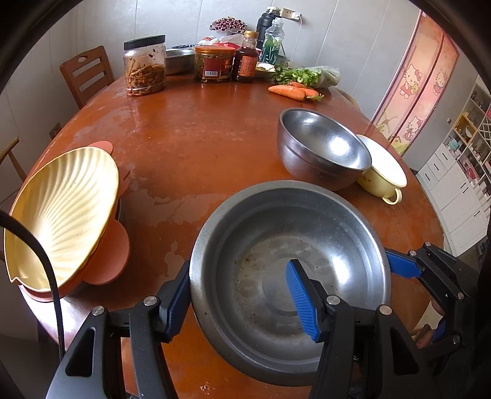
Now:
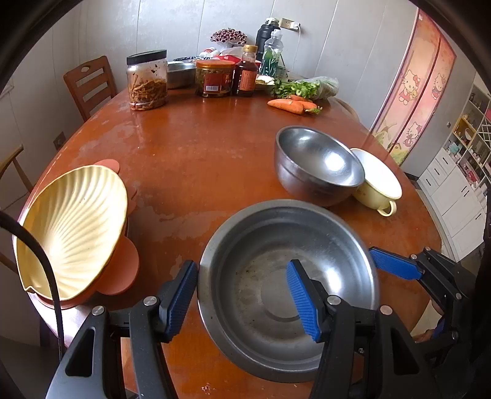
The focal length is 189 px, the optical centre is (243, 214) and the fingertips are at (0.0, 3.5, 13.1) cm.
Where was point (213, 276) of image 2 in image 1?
[208, 266]
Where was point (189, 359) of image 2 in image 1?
[186, 355]
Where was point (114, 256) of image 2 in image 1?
[103, 242]
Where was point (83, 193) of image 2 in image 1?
[74, 176]
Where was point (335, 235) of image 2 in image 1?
[343, 220]
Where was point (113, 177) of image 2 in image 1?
[105, 157]
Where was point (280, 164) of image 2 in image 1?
[284, 144]
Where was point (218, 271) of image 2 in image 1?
[214, 260]
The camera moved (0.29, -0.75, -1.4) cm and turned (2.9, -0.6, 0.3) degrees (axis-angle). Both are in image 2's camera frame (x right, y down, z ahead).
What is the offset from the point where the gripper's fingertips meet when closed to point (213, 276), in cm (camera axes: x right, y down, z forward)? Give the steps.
Match in image 1: (208, 266)
Lens distortion: small
Without the rotation = (208, 266) rotated by (-2.9, 0.6, -0.3) degrees = (210, 277)
Disparity in x = 210 - 213 = -3 px, too small to triangulate
Estimated depth ≈ 12.2 cm
Right of the camera ≈ -2.0 cm
Down from the camera ≈ 4.2 cm
Offset = (right, down, depth) - fingertips = (-2.0, 4.2, 12.2) - (0.0, 3.5, 13.1) = (-2.0, 0.7, -0.9) cm
Between the fingers? maybe
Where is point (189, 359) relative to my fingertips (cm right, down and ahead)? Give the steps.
Match in image 1: (186, 355)
Lens distortion: too large to triangulate
Estimated depth ≈ 11.4 cm
Right of the camera ≈ -4.3 cm
Down from the camera ≈ 11.6 cm
Offset = (right, down, depth) - fingertips = (-4.3, 11.6, 11.4) - (0.0, 3.5, 13.1) = (-4.3, 8.1, -1.7) cm
Between the fingers? no
